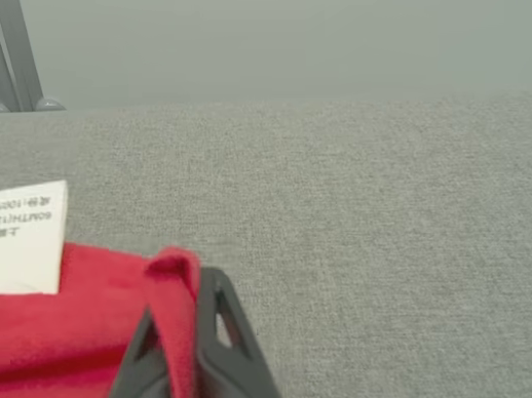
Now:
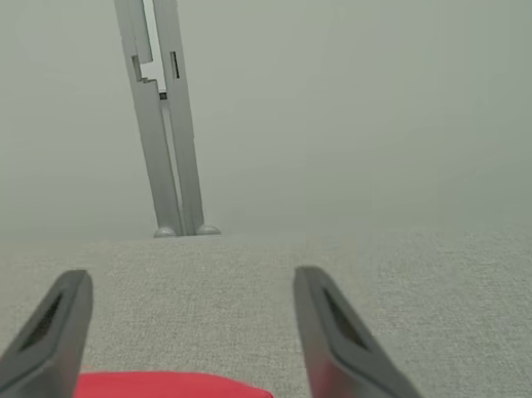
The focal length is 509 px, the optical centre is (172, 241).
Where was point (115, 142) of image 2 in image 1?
out of view
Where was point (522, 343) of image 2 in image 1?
[349, 270]
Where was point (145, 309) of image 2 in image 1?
out of view
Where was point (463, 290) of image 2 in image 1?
[290, 192]
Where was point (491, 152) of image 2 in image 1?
[372, 15]
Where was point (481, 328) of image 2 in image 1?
[299, 249]
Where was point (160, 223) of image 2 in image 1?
out of view
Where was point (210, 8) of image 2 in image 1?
out of view
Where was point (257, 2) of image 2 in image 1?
out of view
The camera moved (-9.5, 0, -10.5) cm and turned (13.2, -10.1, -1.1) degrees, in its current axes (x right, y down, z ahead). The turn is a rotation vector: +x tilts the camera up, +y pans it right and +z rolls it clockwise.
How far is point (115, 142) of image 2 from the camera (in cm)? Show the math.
Same point in image 1: out of view, so can't triangulate
Depth by eye ≈ 76.6 cm
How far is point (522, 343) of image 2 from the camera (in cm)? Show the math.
Same point in image 1: (349, 270)
Lens distortion: too large to triangulate
Depth by eye ≈ 28.7 cm
